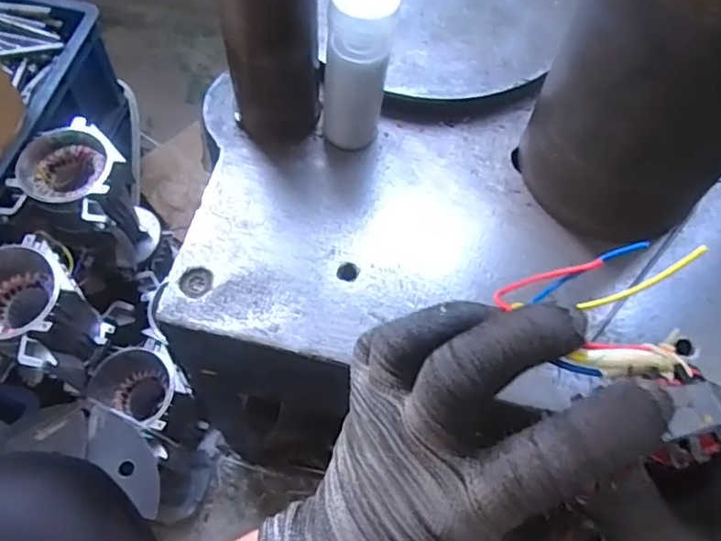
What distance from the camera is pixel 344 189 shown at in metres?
0.46

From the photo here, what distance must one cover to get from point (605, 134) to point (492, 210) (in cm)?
10.5

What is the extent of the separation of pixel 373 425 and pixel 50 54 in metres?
0.69

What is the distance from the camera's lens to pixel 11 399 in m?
0.66

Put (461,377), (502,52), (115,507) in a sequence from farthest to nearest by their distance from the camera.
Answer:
1. (502,52)
2. (115,507)
3. (461,377)

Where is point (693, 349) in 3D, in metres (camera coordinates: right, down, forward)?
(0.219, 0.052, 0.415)

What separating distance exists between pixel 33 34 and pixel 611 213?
71.8 centimetres

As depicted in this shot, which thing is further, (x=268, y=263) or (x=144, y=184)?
(x=144, y=184)

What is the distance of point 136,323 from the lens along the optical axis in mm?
745

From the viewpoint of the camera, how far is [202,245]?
0.43 meters

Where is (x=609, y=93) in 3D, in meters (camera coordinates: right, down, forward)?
(0.137, -0.097, 0.344)

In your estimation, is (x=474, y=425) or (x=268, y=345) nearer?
(x=474, y=425)

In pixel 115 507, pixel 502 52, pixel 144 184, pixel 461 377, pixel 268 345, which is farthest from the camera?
pixel 144 184

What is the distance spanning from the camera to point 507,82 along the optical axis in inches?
19.09

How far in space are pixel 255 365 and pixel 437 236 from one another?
0.40 meters

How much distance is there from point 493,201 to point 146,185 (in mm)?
623

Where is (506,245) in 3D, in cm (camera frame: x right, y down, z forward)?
(10.2, -1.8, 43.8)

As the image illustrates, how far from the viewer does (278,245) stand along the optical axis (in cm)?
43.4

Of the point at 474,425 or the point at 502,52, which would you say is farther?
the point at 502,52

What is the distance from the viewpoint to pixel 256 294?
0.42 meters

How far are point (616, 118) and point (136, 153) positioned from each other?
2.291 ft

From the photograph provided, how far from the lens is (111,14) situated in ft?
3.76

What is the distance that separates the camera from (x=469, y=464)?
225mm
